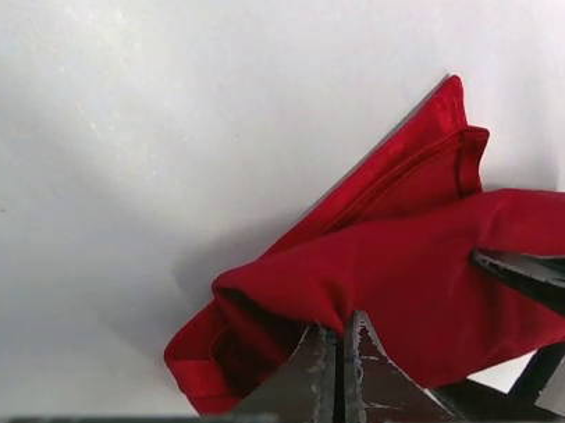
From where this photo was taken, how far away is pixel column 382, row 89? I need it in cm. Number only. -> 17.8
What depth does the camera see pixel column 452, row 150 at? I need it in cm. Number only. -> 20.3
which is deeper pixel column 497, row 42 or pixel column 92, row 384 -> pixel column 497, row 42
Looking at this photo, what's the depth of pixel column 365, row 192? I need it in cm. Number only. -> 17.9
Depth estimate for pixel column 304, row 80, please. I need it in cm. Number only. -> 15.6
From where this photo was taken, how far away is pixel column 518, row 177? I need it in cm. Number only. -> 25.6
